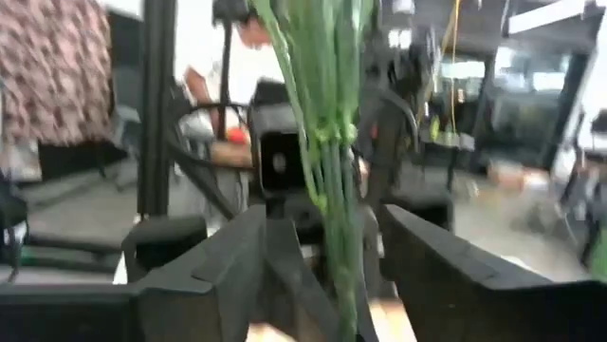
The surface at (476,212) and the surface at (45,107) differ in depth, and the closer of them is the surface at (45,107).
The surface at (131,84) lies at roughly 3.4 m from the camera.
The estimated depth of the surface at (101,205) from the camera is 2.9 m.
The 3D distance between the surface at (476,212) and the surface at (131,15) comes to 4.6 m.
